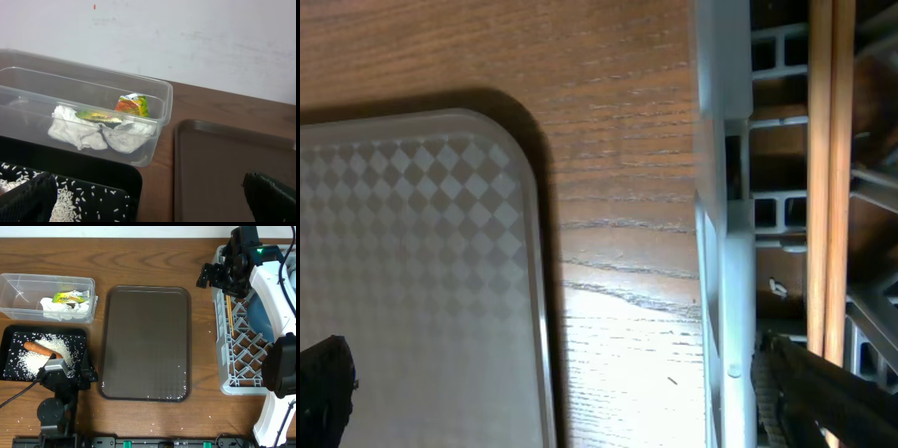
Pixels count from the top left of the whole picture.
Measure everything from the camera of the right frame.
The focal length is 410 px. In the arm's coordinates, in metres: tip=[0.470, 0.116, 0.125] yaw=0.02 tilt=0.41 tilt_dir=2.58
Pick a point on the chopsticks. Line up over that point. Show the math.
Chopsticks: at (834, 173)
Where the gripper would land: (630, 240)
Error right in the picture ≈ 0.081 m
Error up in the picture ≈ 0.041 m
Picture right, in the arm's axes = (cos(yaw), sin(yaw)) = (cos(0.02), sin(0.02)) = (1.000, 0.020)
Picture up, in the arm's axes = (-sin(yaw), cos(yaw)) = (-0.020, 1.000)
Move = error right * picture right + error up * picture up = 0.081 * (1.000, 0.020) + 0.041 * (-0.020, 1.000) = (0.080, 0.043) m
New position = tip + move = (0.470, 0.116) + (0.080, 0.043) = (0.550, 0.159) m
Length of the move = sqrt(0.080^2 + 0.043^2) = 0.091 m
Lined up before moving (within 0.02 m)? 0.091 >= 0.02, so no
